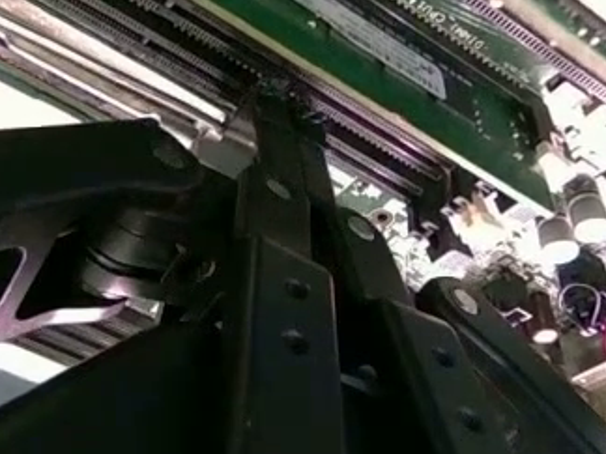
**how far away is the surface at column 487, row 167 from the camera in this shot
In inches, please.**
About 5.1in.

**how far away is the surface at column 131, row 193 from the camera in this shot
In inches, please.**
About 4.0in.

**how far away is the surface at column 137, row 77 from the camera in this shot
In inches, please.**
About 6.0in.

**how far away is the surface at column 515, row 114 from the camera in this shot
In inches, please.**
About 5.9in.

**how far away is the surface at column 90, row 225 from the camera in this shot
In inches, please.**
About 4.0in.

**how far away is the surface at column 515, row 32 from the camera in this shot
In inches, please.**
About 5.3in.

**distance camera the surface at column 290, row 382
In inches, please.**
About 3.0in.

